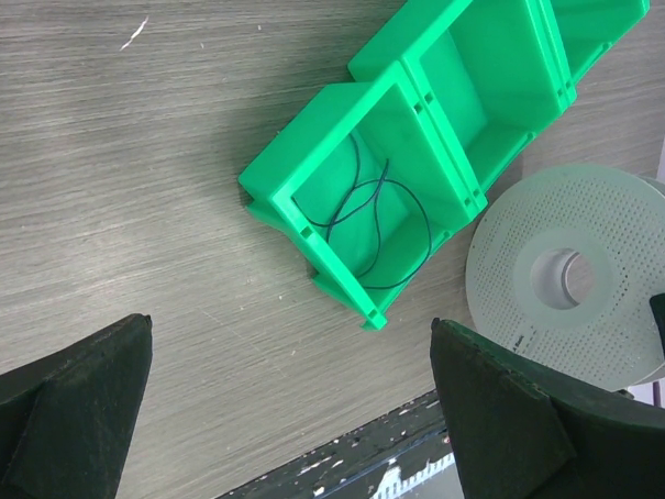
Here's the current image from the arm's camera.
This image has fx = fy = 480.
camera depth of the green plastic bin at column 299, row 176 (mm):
276
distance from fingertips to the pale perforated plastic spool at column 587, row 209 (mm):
354
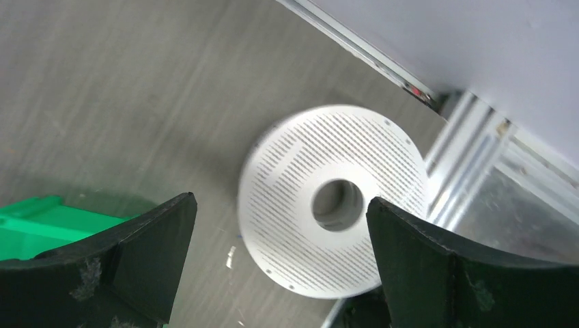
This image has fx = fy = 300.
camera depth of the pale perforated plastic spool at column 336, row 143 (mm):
288
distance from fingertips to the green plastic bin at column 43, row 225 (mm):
229
